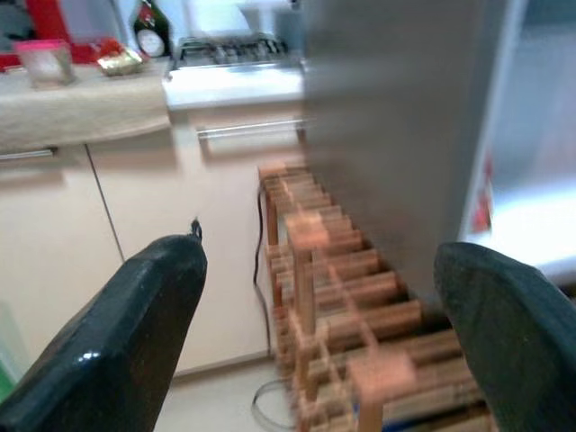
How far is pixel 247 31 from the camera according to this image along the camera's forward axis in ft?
2.91

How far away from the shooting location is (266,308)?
0.90 meters

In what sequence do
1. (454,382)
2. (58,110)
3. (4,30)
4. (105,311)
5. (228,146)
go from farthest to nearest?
(4,30), (228,146), (58,110), (454,382), (105,311)

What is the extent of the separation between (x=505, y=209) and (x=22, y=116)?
2.297 ft

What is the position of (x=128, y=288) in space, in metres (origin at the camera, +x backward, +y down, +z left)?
(-0.068, 0.014, 0.030)

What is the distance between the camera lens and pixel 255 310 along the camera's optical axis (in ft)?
2.92

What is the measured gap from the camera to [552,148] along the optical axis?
541 millimetres

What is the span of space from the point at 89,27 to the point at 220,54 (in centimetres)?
39.8

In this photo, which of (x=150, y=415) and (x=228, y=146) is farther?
(x=228, y=146)

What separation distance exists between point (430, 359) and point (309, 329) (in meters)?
0.26

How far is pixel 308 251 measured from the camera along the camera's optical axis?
46.8 centimetres

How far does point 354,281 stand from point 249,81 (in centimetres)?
40.0

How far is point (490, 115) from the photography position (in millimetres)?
260

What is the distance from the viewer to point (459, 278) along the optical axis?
0.09m

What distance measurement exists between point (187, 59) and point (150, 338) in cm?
79.9

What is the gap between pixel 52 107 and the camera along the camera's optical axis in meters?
0.56

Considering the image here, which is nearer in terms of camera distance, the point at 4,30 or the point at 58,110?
the point at 58,110

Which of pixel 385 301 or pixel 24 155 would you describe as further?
pixel 24 155

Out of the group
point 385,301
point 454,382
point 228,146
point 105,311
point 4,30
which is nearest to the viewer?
point 105,311

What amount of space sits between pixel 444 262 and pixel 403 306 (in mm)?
291

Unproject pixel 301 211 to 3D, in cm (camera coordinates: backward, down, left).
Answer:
(-54.5, -0.5, -1.7)

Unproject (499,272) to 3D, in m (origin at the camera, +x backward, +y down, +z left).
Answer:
(-0.074, 0.012, -0.043)

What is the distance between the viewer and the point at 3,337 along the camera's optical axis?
2.480 feet
